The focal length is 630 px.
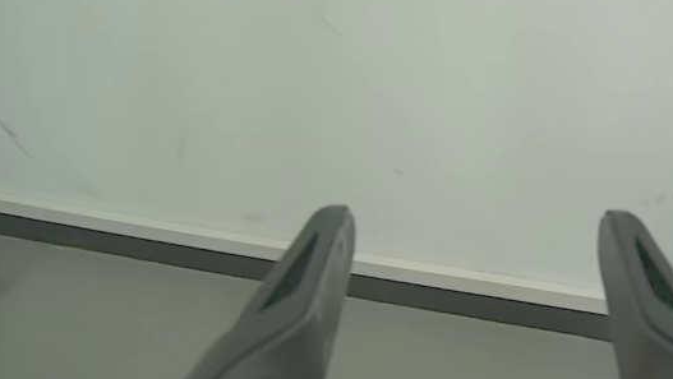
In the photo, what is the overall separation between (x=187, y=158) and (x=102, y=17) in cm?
18.3

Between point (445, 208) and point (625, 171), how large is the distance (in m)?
0.208

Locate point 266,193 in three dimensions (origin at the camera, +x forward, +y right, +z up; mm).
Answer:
(803, -84, -5)

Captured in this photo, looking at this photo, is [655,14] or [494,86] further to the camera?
[494,86]

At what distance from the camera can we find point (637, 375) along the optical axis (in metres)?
0.077

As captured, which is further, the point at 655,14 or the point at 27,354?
the point at 27,354

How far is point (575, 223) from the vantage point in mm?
644

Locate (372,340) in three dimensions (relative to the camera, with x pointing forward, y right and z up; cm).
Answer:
(76.4, 4.2, -18.2)

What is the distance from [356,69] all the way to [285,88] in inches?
3.60

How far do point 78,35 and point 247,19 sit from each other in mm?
226

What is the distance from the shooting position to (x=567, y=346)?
708 millimetres

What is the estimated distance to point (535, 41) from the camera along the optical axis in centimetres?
56.4

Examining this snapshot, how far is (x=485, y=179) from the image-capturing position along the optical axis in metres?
0.663

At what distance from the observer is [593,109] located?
1.879 feet

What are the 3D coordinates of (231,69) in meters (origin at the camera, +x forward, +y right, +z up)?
(0.730, -0.113, 0.133)

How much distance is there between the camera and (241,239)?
85.8 centimetres

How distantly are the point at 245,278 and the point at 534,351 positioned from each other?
0.401 metres

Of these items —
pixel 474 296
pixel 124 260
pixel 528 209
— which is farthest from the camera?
pixel 124 260

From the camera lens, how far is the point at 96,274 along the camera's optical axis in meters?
0.937

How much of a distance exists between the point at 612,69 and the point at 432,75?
0.590 ft

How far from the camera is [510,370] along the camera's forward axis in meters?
0.690

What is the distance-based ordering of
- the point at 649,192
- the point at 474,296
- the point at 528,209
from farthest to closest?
the point at 474,296
the point at 528,209
the point at 649,192

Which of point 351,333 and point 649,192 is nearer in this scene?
point 649,192
